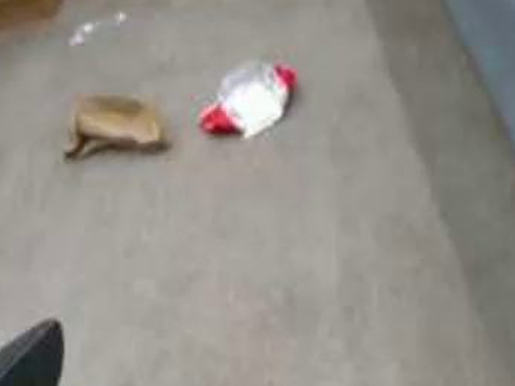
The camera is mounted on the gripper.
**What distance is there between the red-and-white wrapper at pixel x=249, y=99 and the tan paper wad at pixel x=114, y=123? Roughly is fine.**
approx 21 centimetres

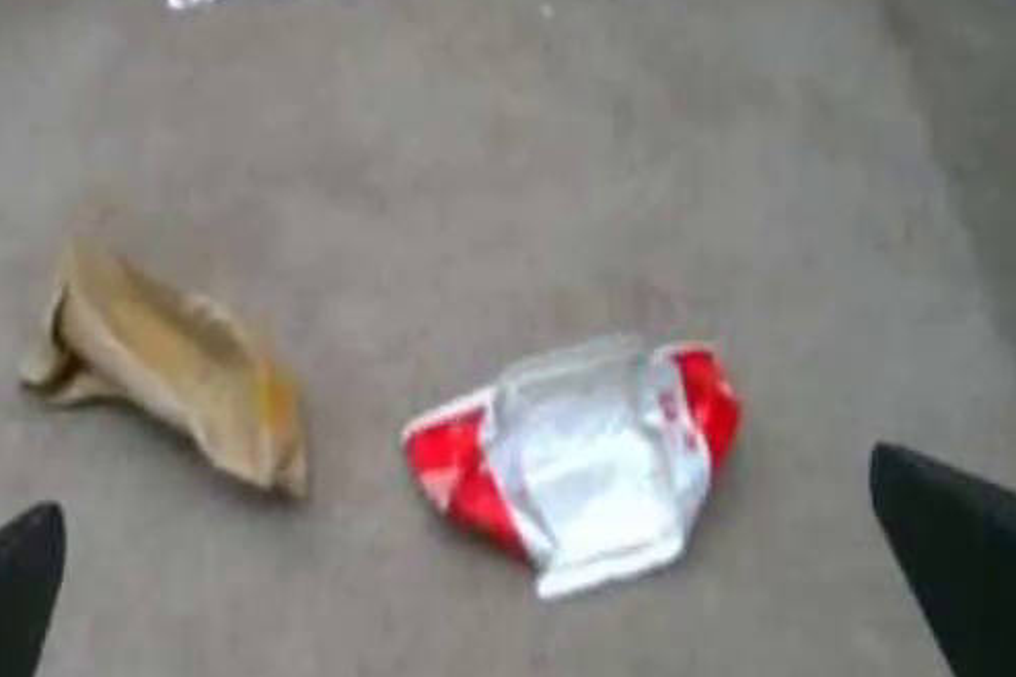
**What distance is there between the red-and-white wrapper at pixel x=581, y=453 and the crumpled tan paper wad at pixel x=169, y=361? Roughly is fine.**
approx 21 centimetres

